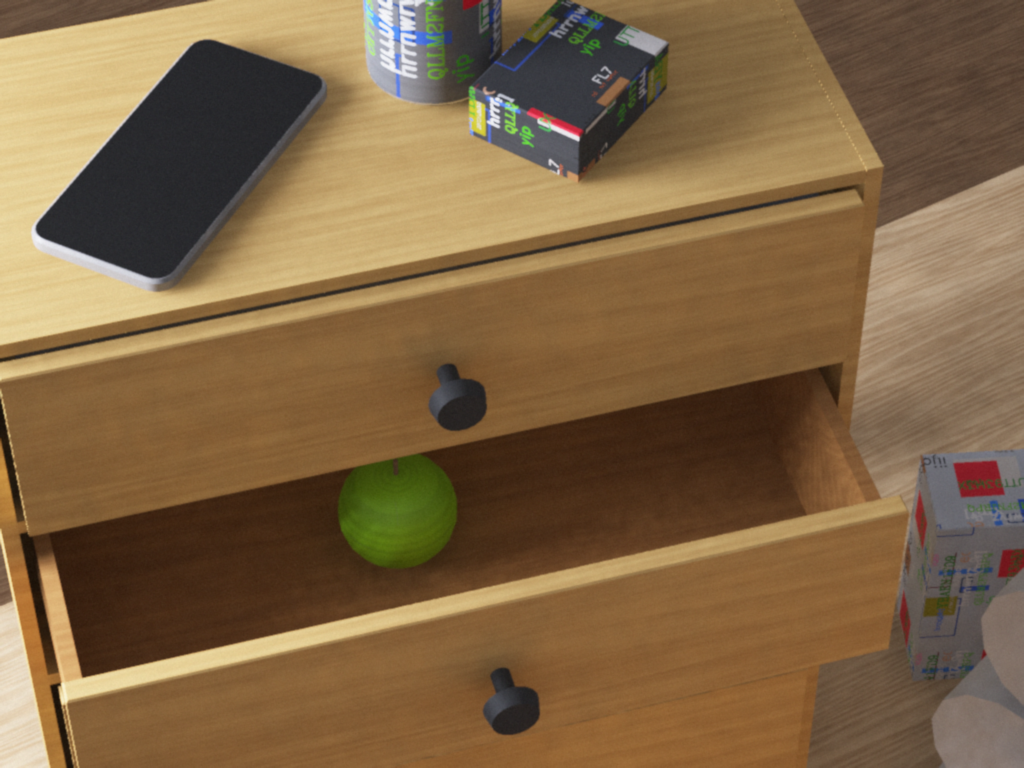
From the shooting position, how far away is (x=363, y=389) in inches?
53.30

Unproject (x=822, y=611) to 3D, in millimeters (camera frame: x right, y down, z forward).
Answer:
(154, 113, 1429)

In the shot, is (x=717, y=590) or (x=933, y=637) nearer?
(x=717, y=590)

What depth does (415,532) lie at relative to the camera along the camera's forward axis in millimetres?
1466

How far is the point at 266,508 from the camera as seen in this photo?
1.531m

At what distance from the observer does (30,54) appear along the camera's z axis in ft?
4.644

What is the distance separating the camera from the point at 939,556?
1.820m

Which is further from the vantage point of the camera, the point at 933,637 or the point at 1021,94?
the point at 1021,94

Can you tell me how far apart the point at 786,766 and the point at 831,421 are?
316 mm

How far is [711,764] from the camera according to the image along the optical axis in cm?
167.1

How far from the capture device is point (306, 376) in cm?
133.6

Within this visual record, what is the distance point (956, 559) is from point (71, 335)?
2.387 ft

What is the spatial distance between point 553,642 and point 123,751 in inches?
8.28

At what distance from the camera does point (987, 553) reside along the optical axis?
182.1cm

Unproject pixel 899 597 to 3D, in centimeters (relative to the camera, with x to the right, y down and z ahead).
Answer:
(26.2, 14.4, 194.8)

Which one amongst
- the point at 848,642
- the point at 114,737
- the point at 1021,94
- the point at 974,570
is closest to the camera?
the point at 114,737

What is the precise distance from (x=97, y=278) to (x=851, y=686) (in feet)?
2.535

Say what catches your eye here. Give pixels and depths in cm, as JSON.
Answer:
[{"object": "phone", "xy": [180, 165], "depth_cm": 135.0}]
